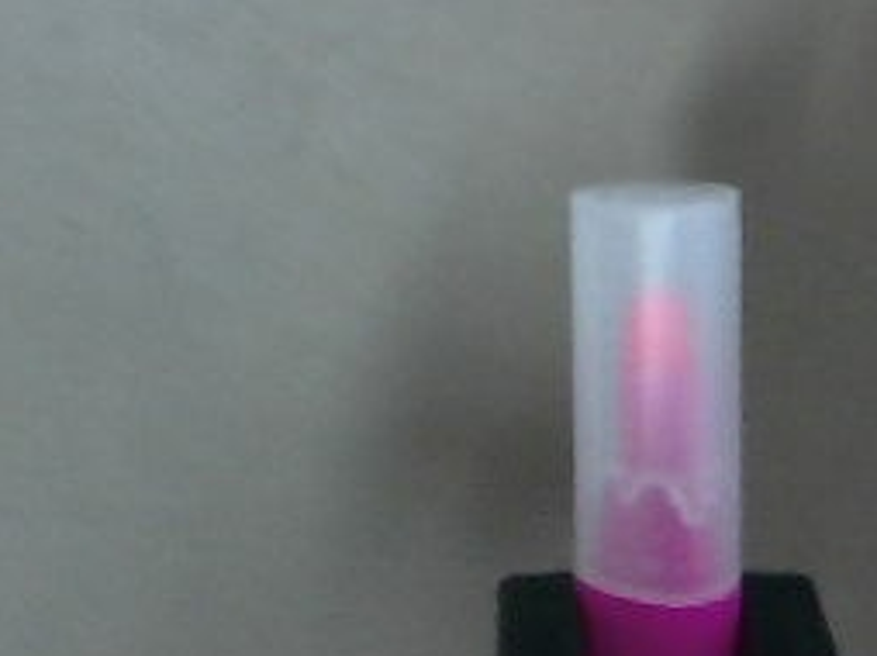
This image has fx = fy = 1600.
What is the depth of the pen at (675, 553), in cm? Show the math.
Actual size: about 1.5 cm
Edges: (577, 555), (736, 553)
Apparent size = sqrt((736 - 577)^2 + (555 - 553)^2) = 159 px
Depth = focal length * actual size / apparent size = 1600 * 1.5 / 159 = 15.1 cm
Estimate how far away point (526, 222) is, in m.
0.202
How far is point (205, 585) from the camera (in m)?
0.209
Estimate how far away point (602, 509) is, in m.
0.148
